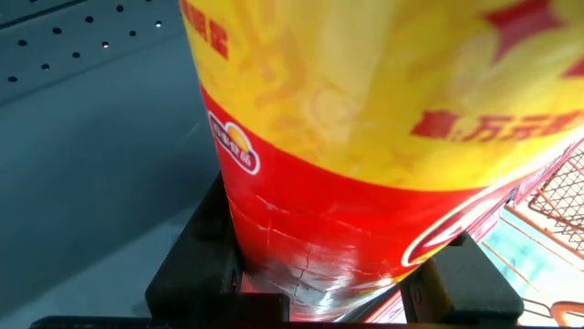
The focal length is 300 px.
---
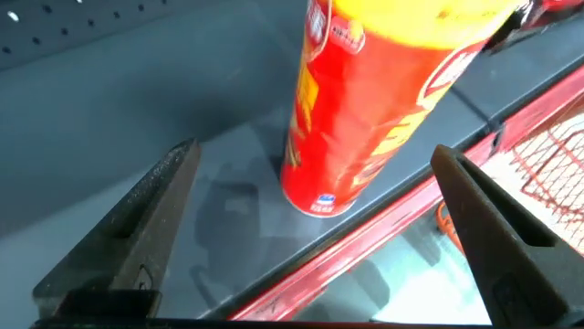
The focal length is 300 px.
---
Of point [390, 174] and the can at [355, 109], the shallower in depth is the can at [355, 109].
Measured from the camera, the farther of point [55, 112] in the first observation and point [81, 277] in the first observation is point [55, 112] in the first observation.
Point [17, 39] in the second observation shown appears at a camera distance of 10.1 inches.
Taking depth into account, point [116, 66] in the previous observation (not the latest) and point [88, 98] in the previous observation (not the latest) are 1.5 inches apart.
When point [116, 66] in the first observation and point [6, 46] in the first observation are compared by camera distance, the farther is point [116, 66] in the first observation.
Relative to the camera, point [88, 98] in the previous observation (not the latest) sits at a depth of 9.7 inches.
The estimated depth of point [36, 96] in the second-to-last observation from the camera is 9.5 inches.
